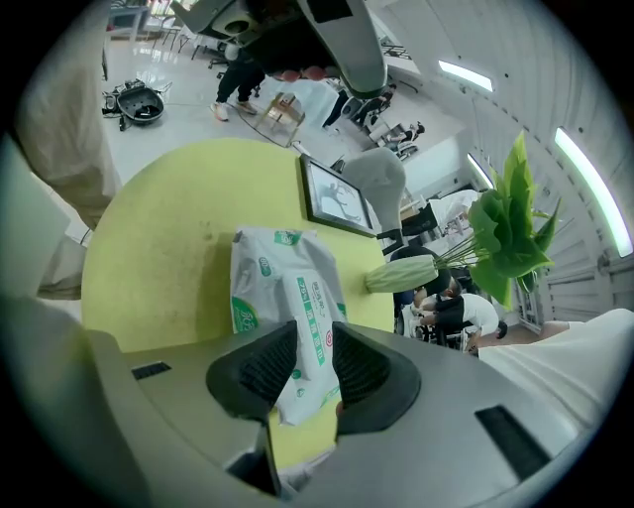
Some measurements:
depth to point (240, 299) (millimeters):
115
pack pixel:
(282, 283)
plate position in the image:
No plate in this image.
